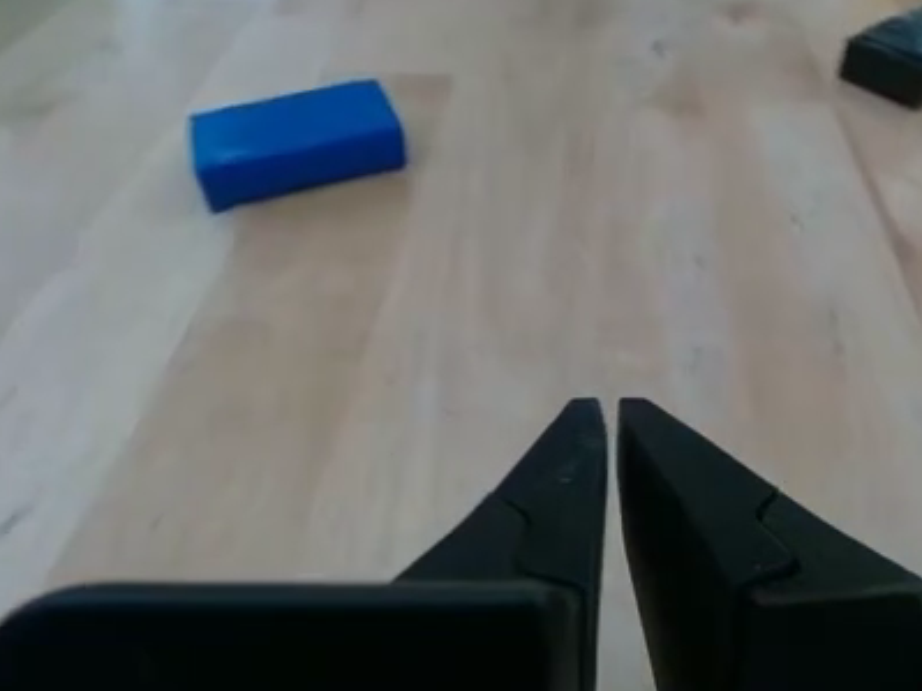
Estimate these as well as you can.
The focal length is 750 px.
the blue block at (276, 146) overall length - 6.0 cm
